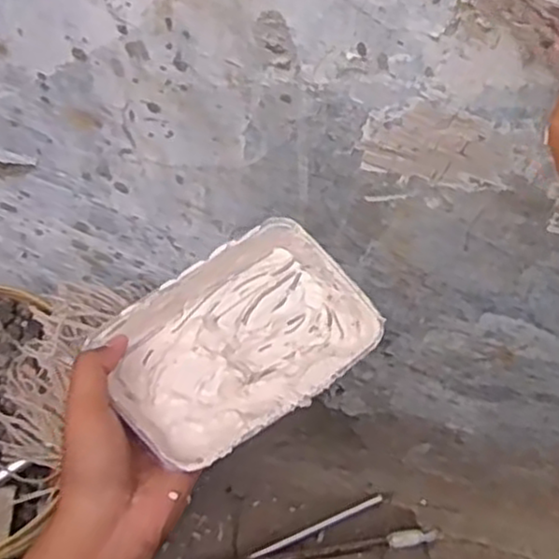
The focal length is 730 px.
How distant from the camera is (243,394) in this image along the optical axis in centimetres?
48.5

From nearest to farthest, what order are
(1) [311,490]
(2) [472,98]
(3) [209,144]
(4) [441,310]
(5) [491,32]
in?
(5) [491,32], (2) [472,98], (3) [209,144], (4) [441,310], (1) [311,490]

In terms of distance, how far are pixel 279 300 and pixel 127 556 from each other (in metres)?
0.192

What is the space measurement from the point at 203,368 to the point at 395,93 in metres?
0.239

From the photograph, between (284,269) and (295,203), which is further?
(295,203)

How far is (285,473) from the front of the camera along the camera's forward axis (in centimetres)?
155.0

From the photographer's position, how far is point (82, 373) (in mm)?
449

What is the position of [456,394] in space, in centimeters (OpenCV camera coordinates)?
(23.0, 14.8, 93.2)

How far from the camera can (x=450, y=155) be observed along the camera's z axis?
560 millimetres

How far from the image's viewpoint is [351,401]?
106.5 cm

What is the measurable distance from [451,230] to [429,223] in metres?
0.021

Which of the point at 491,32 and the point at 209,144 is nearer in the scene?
the point at 491,32

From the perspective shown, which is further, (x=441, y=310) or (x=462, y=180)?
(x=441, y=310)

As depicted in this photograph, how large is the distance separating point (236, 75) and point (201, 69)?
0.095ft

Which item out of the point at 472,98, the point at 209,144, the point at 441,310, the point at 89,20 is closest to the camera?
the point at 472,98

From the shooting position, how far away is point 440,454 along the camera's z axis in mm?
1162

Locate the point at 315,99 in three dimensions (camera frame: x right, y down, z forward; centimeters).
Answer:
(2.8, -13.9, 55.6)

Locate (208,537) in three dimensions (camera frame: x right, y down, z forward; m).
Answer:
(-0.140, 0.526, 1.534)

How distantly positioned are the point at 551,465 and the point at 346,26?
32.98 inches

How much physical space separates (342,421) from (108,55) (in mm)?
729

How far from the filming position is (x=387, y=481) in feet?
4.711

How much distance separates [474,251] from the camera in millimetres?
661

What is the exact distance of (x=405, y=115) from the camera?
53.9cm
